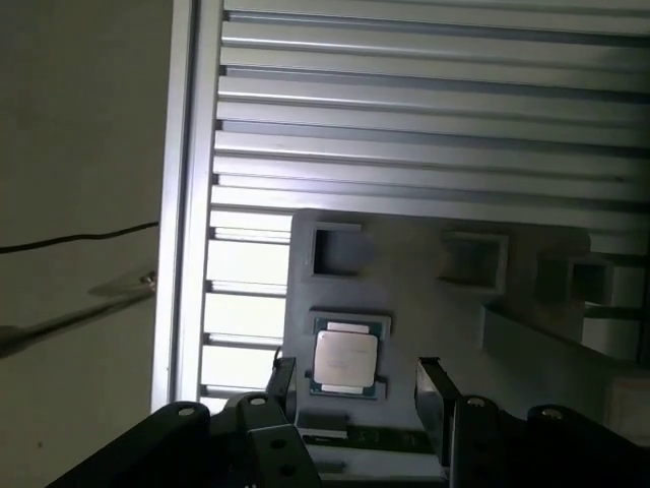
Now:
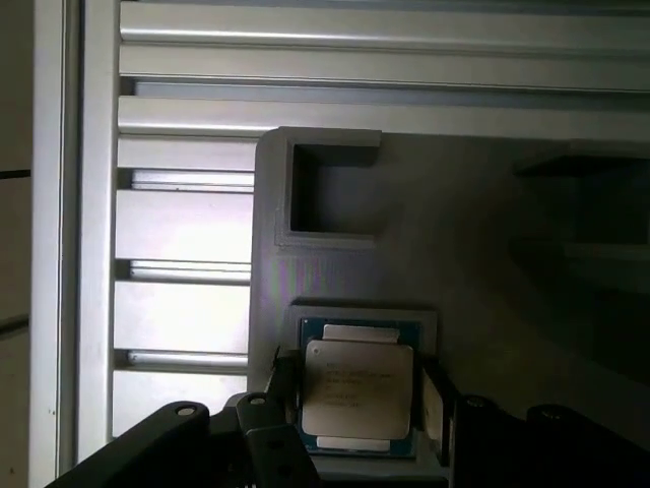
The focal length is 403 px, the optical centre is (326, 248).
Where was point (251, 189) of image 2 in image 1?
[288, 241]
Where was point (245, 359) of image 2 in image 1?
[281, 340]
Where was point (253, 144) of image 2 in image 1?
[290, 216]
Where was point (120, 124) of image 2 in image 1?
[212, 201]
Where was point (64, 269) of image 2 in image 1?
[175, 285]
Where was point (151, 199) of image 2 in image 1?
[228, 246]
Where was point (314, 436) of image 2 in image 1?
[320, 384]
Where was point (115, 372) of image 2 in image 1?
[204, 346]
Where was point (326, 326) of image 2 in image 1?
[329, 323]
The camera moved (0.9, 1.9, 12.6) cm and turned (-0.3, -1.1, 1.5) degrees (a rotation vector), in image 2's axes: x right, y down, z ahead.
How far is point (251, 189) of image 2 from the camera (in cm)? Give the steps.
In image 1: (288, 241)
Lens distortion: small
Without the rotation = (288, 241) rotated by (0.3, 1.1, -1.5) degrees = (296, 240)
Disparity in y = 240 - 189 = 51 px
Pixels from centre = 240 - 248 = -8 px
Depth = (focal length × move down - pixels from centre × move ahead) / disparity = (403 × 1.9 - (-8) × 12.6) / 51 = (765.7 - (-100.8)) / 51 = 866.5 / 51 = 17.0 cm
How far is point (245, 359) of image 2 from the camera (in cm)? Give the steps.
In image 1: (281, 340)
Lens distortion: small
Without the rotation = (281, 340) rotated by (0.3, 1.1, -1.5) degrees = (291, 339)
Disparity in x = 291 - 245 = 46 px
Pixels from centre = 291 - 326 = -35 px
Depth = (focal length × move right - pixels from centre × move ahead) / disparity = (403 × 0.9 - (-35) × 12.6) / 46 = (362.7 - (-441)) / 46 = 803.7 / 46 = 17.5 cm
